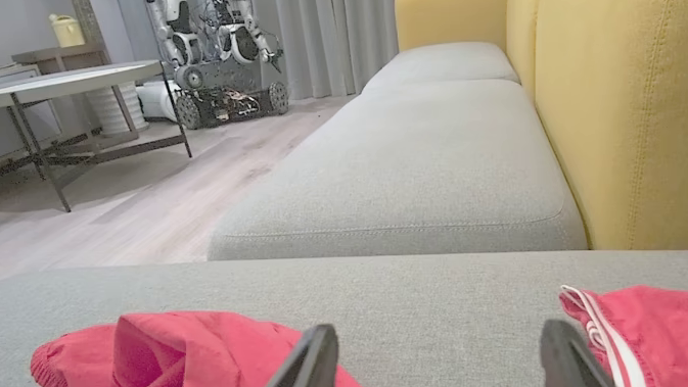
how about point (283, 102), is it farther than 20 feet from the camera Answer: no
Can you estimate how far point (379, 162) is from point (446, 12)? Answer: 7.5 feet
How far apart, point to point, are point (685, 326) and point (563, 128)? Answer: 2.3 feet
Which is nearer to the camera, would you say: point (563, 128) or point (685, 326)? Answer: point (685, 326)
